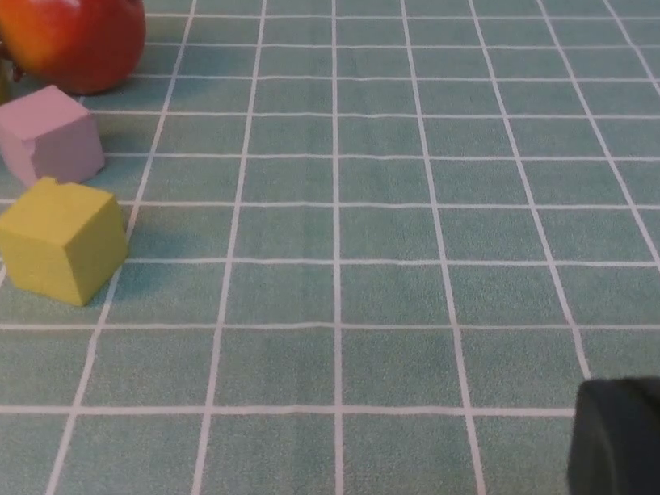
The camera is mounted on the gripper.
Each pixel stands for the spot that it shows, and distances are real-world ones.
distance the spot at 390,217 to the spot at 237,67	6 inches.
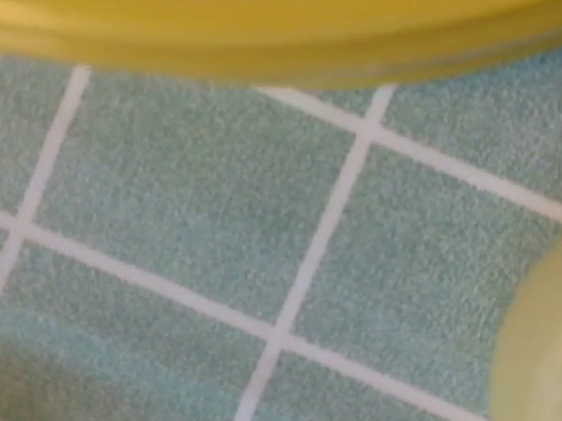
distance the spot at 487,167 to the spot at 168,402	3 inches.
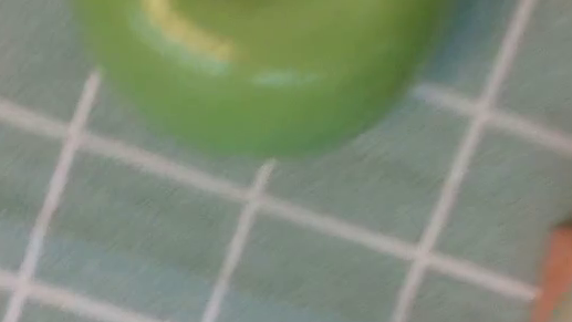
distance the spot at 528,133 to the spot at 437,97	1 inch.
